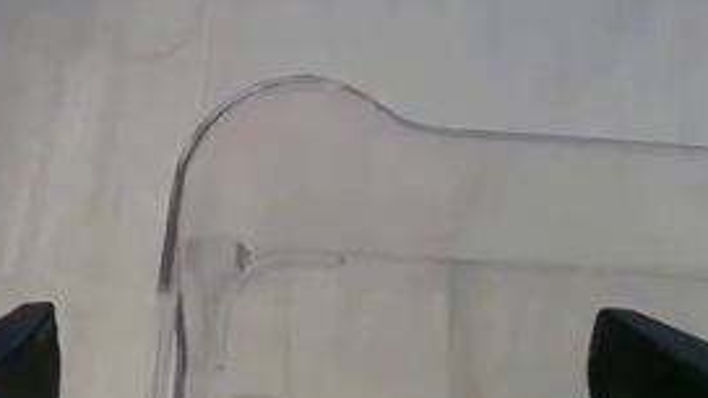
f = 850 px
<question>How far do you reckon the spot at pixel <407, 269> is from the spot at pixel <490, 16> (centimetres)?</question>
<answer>10.5 centimetres</answer>
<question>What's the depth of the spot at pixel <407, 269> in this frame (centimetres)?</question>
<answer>29.1 centimetres</answer>
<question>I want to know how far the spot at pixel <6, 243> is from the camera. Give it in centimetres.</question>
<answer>26.8 centimetres</answer>
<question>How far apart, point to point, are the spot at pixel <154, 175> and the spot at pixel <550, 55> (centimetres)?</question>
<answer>15.3 centimetres</answer>
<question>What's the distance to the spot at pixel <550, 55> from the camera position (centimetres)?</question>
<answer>32.7 centimetres</answer>
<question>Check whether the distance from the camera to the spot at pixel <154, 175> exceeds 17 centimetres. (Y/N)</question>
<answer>Y</answer>
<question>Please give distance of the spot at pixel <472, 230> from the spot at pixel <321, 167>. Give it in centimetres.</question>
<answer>5.6 centimetres</answer>
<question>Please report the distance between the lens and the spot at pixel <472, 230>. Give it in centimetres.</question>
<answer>30.0 centimetres</answer>
